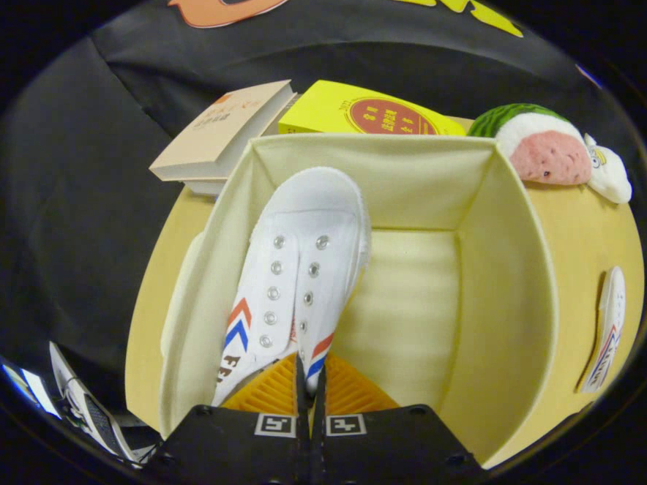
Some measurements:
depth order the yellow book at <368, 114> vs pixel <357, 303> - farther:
The yellow book at <368, 114>.
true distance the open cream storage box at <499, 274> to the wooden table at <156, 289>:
41.5 centimetres.
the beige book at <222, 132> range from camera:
25.5 centimetres.
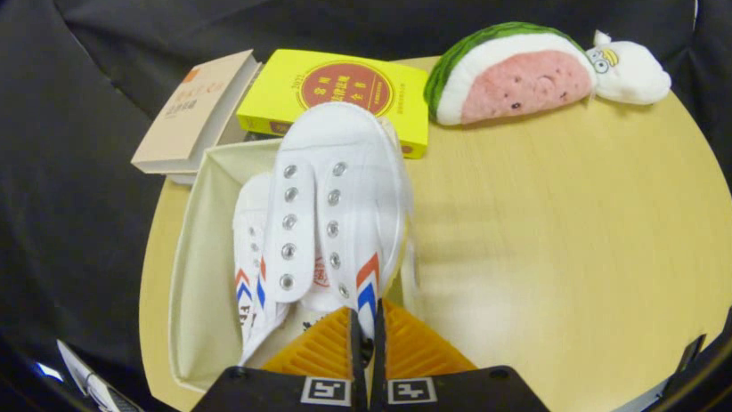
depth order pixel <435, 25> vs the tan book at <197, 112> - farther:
Pixel <435, 25>.
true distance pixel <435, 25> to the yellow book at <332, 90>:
31.6 centimetres.
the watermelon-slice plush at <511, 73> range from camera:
31.2 centimetres.
